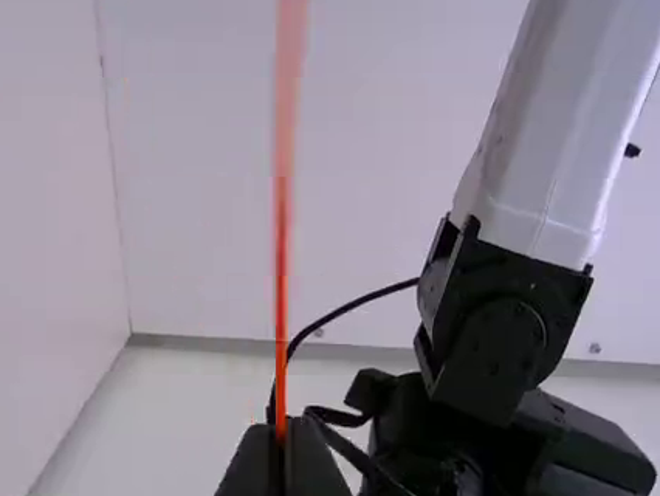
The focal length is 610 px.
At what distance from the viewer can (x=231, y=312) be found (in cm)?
94.7

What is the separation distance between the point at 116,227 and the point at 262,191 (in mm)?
225

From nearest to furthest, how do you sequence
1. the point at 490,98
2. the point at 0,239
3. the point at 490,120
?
the point at 490,120 → the point at 0,239 → the point at 490,98

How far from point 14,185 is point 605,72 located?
550 mm

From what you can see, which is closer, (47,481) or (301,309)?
(47,481)

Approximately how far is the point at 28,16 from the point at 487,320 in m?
0.576

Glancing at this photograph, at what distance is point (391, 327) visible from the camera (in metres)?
0.949

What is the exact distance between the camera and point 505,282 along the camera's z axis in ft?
0.857

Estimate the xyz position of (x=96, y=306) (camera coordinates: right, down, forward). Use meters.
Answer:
(-0.323, 0.081, 0.820)

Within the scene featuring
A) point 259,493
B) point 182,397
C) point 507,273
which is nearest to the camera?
point 259,493

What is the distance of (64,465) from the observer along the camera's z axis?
72.6cm

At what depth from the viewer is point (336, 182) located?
2.795 ft

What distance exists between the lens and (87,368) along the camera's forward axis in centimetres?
79.7

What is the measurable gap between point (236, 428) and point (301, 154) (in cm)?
38.2

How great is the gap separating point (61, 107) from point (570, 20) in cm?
60.0

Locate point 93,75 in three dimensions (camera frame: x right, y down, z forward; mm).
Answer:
(-309, -226, 766)

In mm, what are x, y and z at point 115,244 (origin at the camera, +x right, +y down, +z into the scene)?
(-316, -6, 871)

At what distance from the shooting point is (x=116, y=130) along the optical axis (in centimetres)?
82.3

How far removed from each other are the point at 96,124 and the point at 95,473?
0.445 m

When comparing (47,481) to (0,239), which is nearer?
(0,239)

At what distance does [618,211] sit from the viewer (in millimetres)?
858

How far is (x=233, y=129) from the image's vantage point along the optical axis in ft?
2.699

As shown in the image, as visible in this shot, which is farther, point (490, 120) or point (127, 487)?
point (127, 487)
